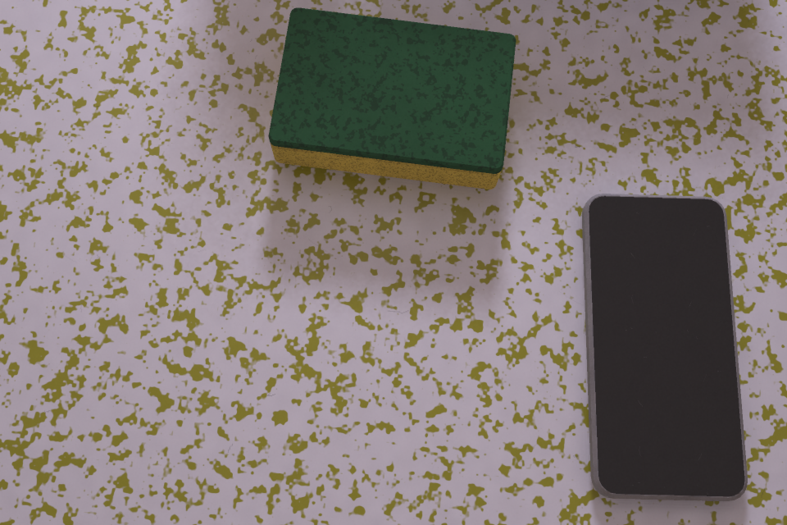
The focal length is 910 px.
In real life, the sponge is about 112 mm long.
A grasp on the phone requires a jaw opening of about 71 mm.
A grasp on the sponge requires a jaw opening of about 78 mm.
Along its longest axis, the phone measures 146 mm.
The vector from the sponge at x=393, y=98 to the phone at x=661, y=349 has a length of 176 mm.
